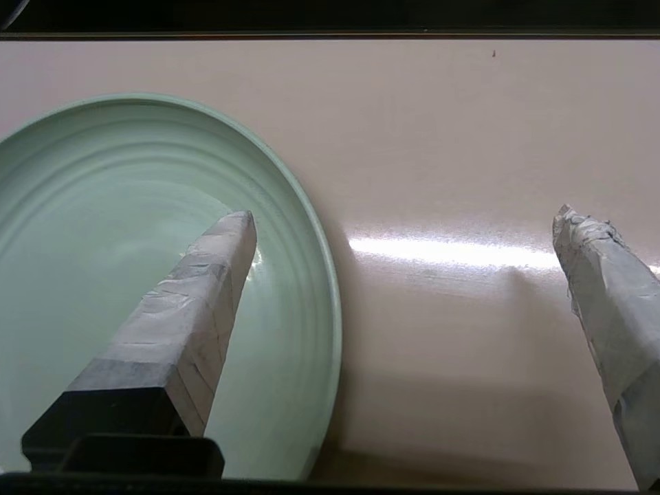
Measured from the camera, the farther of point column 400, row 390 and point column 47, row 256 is point column 47, row 256.
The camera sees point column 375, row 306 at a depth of 6.9 in.
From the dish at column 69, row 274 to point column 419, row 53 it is 7.3 in.
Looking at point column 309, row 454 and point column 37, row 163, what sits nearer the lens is point column 309, row 454.
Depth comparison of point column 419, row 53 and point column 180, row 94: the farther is point column 180, row 94.
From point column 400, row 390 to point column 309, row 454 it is 1.6 in.
